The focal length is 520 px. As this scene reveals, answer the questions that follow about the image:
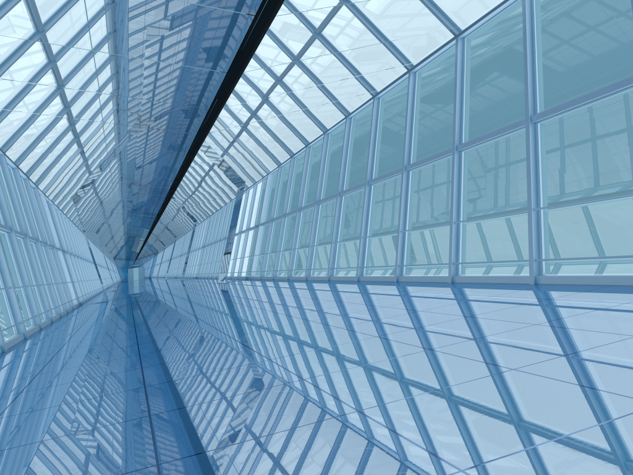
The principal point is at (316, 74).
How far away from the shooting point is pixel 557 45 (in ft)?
172

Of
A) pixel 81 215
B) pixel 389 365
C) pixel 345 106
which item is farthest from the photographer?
pixel 81 215

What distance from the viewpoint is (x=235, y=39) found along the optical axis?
691 cm

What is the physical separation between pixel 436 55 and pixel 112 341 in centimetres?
800

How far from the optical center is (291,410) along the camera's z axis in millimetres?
2931

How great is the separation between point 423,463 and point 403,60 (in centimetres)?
936

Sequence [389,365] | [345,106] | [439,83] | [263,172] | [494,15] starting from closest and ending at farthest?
[389,365], [494,15], [345,106], [263,172], [439,83]

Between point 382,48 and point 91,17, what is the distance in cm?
501

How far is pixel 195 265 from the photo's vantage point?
4042cm

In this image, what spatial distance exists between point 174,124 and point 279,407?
327 inches

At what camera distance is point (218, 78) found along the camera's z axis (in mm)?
8247

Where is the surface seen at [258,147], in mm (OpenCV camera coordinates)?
(-1767, 2212, 15827)

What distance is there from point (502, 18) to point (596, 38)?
10254 mm

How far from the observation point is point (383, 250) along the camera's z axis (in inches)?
1302

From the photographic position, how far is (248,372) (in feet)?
13.4

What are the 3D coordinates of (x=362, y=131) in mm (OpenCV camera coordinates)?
(3415, 4232, 38809)

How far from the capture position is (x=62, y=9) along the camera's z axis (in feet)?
20.8

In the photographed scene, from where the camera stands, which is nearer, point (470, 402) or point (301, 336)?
point (470, 402)

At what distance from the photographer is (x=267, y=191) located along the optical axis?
2440 cm

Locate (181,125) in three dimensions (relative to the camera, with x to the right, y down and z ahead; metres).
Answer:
(-2.82, 1.08, 10.93)

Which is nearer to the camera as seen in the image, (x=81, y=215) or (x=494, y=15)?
(x=494, y=15)

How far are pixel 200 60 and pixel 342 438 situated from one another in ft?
19.2

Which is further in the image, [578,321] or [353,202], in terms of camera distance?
[353,202]
